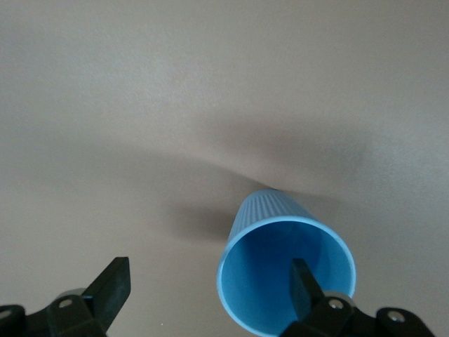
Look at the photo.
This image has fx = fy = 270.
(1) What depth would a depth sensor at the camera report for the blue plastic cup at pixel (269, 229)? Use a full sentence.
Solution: The distance from the camera to the blue plastic cup at pixel (269, 229) is 25.9cm.
